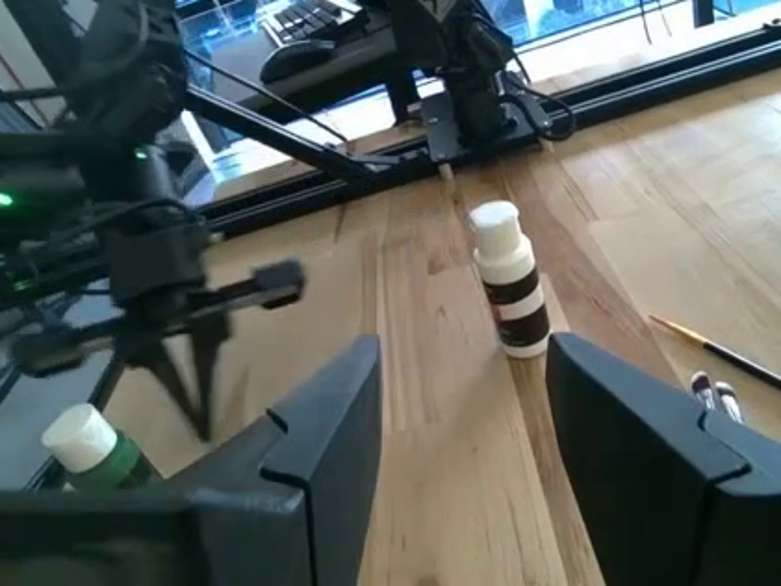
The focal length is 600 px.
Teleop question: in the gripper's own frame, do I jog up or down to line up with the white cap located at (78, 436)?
Down
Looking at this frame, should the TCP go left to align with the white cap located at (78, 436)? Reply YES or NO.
YES
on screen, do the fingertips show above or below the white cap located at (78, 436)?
Above
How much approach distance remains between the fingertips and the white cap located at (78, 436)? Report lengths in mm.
About 143 mm
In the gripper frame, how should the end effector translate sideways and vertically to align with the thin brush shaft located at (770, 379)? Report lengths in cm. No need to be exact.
Right 17 cm, down 12 cm
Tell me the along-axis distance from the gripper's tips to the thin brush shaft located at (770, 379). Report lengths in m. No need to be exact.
About 0.17 m
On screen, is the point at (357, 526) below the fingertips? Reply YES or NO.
YES
